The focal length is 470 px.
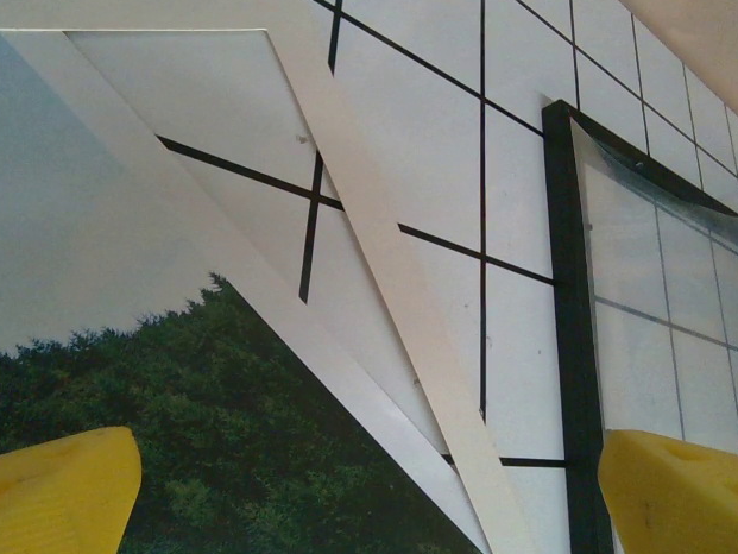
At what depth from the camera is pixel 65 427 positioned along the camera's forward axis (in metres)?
0.128

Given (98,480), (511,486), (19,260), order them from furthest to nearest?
(511,486) > (19,260) > (98,480)

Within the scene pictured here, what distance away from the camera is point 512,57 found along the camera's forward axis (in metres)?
0.305

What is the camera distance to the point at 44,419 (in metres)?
0.125

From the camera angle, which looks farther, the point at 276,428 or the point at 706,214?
the point at 706,214

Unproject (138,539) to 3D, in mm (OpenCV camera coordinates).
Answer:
(-66, 75, 132)

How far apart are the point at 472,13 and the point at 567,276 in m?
0.171

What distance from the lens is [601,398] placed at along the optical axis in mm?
259

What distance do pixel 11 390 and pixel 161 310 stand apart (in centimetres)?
4.4

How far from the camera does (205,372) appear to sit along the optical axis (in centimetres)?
15.2

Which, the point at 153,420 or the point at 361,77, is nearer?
the point at 153,420

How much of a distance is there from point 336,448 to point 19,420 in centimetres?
9.9

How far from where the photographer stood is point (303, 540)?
158 mm

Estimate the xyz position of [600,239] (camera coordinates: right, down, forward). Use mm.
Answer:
(156, -25, 317)

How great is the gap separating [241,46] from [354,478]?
0.575 feet

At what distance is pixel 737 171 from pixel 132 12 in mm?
599

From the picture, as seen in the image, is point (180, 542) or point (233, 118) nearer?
point (180, 542)

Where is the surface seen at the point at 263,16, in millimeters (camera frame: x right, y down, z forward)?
(-45, -111, 199)

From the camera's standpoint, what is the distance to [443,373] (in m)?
0.211

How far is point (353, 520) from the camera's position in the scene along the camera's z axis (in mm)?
170

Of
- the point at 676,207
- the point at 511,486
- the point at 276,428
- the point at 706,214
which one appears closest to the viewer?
the point at 276,428

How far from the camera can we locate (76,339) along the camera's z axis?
134 millimetres

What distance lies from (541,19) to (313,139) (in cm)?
24.0
